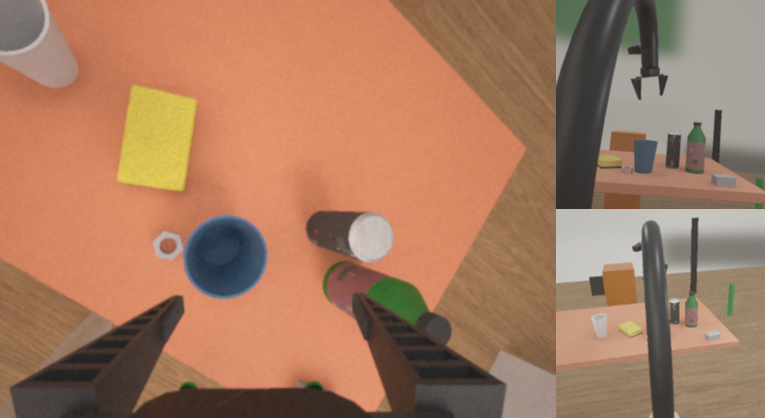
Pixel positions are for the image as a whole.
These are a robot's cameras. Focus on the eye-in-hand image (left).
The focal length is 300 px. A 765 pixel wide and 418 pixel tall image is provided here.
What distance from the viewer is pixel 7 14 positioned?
0.964ft

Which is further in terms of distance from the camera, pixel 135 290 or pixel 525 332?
pixel 525 332

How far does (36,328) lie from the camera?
3.503ft

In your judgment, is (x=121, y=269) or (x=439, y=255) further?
(x=439, y=255)

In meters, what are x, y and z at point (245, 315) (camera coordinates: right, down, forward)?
(-0.044, 0.145, 0.415)

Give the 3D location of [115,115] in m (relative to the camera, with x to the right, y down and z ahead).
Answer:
(-0.198, -0.113, 0.370)

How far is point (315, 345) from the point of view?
44.3cm

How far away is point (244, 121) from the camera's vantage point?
41.2 centimetres

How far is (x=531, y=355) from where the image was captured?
1701mm

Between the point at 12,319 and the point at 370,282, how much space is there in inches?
50.26

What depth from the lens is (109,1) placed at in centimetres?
36.7

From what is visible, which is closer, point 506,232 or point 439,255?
point 439,255

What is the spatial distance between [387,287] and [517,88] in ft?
6.343

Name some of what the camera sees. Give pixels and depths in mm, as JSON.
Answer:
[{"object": "bottle", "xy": [386, 294], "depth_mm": 320}, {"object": "can", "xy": [350, 233], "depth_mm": 311}, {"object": "sponge", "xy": [156, 140], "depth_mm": 356}, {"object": "cup", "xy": [225, 257], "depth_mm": 403}, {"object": "nut", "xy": [165, 254], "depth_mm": 371}]

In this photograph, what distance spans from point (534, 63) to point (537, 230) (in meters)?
0.927

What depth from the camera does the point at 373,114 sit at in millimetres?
465

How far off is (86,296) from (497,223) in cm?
189.5

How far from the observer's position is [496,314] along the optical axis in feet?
5.350
